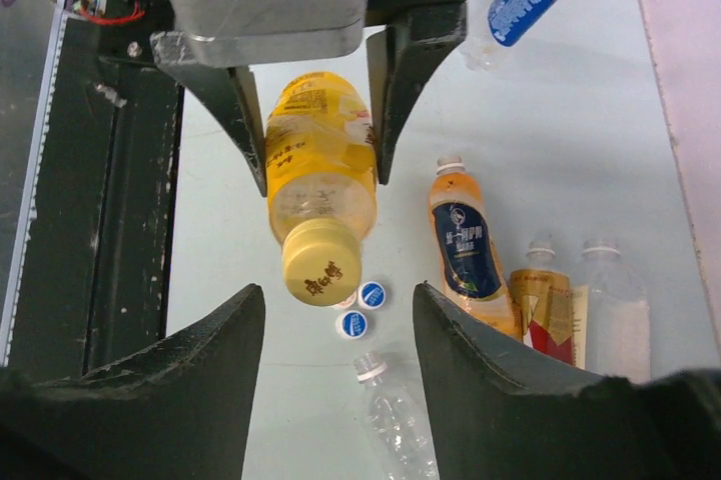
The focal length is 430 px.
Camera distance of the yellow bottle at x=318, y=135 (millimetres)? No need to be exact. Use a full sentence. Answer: Along the camera's viewing axis, the yellow bottle at x=318, y=135 is 220 millimeters out.
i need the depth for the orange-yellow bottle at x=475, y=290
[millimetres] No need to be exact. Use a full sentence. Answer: Looking through the camera, the orange-yellow bottle at x=475, y=290 is about 442 millimeters away.
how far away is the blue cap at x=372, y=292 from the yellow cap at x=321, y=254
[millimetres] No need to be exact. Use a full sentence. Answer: The segment joining the yellow cap at x=321, y=254 and the blue cap at x=372, y=292 has a length of 306 millimeters.
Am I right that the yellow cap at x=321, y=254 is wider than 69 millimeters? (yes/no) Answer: no
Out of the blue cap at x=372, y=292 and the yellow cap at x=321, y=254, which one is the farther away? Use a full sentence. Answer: From the camera's viewpoint, the farther of the blue cap at x=372, y=292 and the yellow cap at x=321, y=254 is the blue cap.
